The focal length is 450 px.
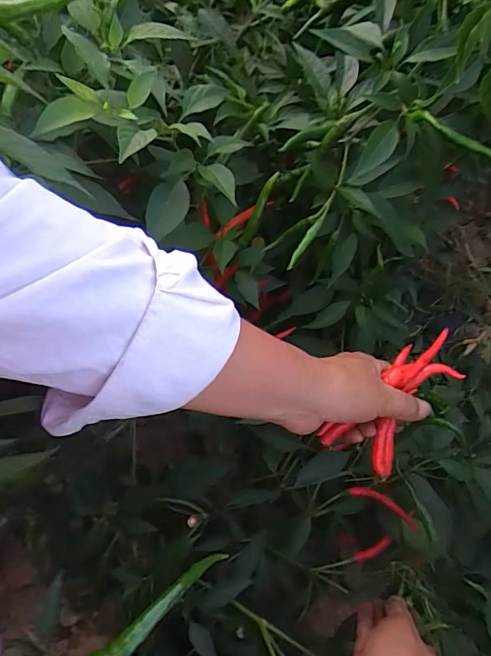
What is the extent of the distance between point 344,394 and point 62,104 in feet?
0.852

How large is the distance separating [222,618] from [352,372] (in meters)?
0.286

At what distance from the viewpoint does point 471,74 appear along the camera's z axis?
30.3 centimetres

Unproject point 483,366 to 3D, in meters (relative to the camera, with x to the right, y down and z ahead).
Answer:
(0.369, 0.060, 0.690)

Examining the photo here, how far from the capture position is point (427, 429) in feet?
1.495

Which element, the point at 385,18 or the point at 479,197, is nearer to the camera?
the point at 385,18

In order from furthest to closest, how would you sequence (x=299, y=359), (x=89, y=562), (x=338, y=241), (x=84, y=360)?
(x=89, y=562) > (x=338, y=241) > (x=299, y=359) > (x=84, y=360)

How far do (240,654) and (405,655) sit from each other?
7.10 inches

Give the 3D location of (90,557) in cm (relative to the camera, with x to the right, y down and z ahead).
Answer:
(-15.3, 22.7, 44.9)

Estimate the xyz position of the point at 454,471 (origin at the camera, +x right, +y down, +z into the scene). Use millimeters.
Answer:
(209, 143, 445)

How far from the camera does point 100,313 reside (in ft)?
0.734

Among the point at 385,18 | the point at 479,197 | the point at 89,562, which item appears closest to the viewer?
the point at 385,18

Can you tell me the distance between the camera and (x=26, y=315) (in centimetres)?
20.8

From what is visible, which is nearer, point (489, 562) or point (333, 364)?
point (333, 364)

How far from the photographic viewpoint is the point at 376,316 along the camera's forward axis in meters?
0.491

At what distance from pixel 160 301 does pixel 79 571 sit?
371 millimetres

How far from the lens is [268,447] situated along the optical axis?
1.553 feet

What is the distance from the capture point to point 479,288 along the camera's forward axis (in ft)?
2.398

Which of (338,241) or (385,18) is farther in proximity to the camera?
(338,241)

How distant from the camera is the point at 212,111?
0.359m

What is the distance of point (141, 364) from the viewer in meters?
0.239

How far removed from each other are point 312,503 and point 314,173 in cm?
34.7

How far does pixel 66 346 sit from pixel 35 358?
17mm
